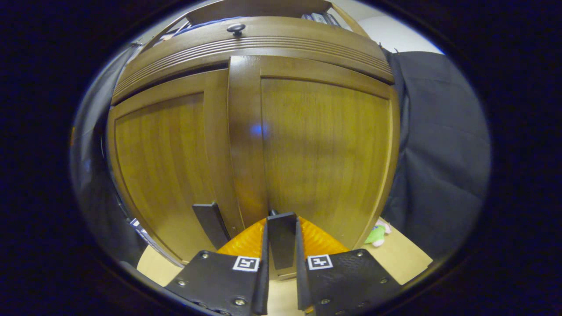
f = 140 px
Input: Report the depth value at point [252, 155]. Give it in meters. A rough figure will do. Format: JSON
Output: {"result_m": 0.14}
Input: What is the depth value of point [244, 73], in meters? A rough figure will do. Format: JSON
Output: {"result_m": 0.11}
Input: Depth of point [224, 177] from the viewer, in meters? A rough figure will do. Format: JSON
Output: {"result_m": 0.16}
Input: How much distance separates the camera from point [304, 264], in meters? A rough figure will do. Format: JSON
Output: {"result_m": 0.06}
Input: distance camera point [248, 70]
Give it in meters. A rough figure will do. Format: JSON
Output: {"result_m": 0.11}
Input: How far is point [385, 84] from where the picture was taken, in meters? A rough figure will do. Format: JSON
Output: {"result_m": 0.15}
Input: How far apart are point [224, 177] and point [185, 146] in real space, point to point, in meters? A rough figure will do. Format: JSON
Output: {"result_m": 0.07}
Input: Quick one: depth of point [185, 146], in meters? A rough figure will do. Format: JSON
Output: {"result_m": 0.14}
